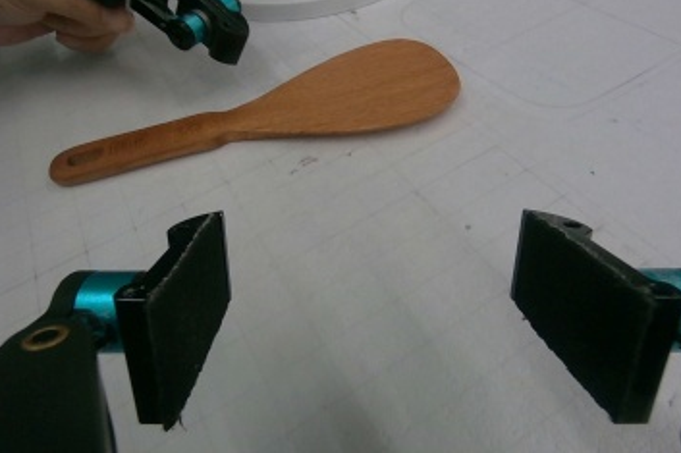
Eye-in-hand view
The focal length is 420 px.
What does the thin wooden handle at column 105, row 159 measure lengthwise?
about 0.095 m
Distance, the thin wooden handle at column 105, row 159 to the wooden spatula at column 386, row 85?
about 0.154 m
